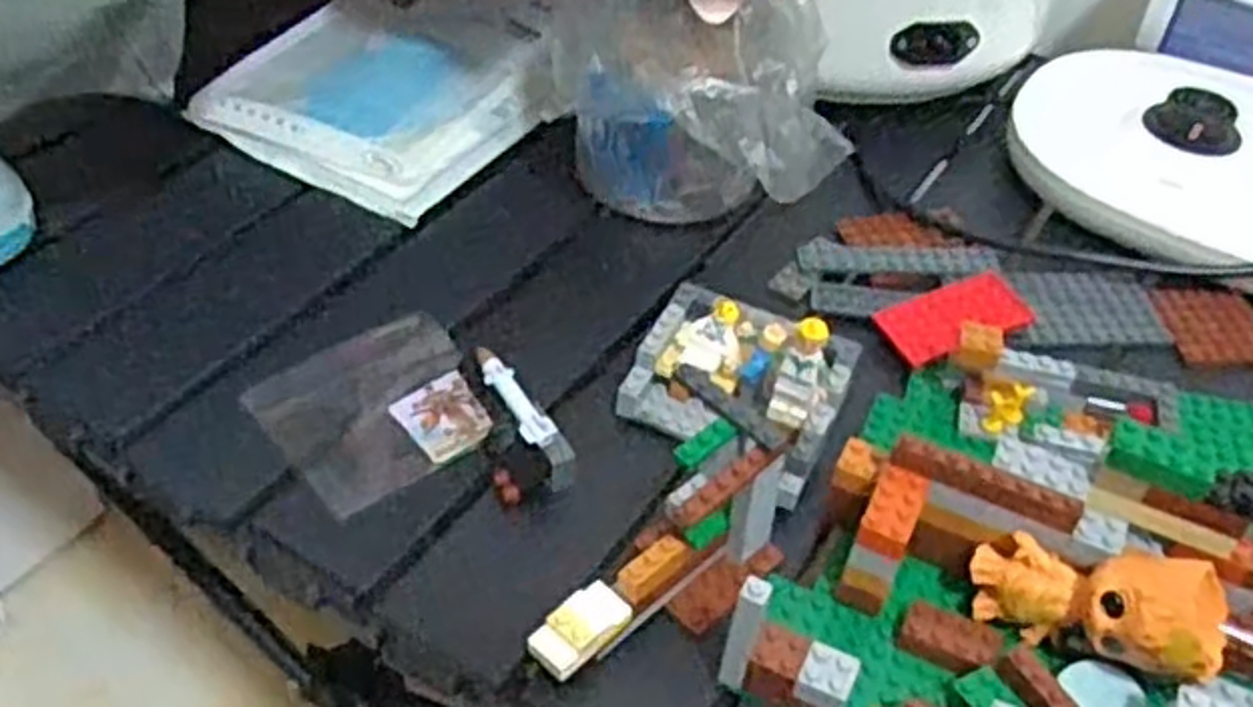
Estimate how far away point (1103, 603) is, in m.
0.372
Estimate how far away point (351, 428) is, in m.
0.471
